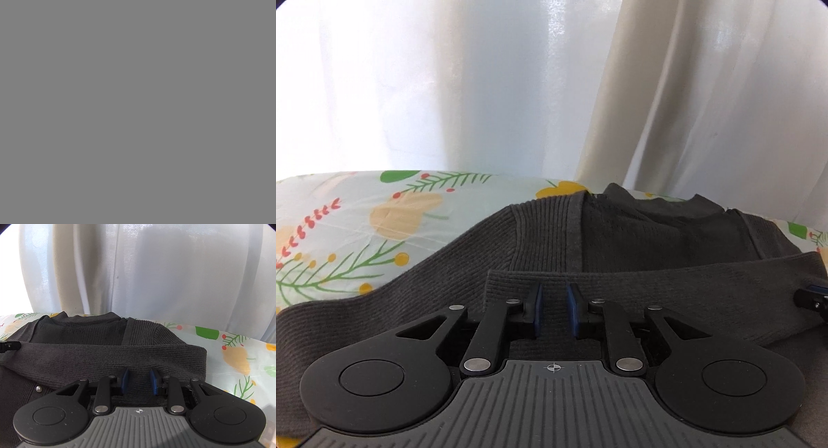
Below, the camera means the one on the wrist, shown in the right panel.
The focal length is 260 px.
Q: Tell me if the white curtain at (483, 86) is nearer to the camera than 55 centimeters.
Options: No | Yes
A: Yes
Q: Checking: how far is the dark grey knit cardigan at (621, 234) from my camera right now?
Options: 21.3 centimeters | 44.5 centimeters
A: 21.3 centimeters
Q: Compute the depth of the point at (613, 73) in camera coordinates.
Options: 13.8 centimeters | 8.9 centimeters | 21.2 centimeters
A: 21.2 centimeters
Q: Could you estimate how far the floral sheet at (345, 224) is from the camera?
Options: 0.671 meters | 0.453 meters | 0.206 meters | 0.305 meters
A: 0.206 meters
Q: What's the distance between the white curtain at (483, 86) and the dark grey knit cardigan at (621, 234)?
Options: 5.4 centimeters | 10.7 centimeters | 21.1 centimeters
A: 21.1 centimeters
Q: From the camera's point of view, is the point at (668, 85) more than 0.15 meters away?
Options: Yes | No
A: Yes
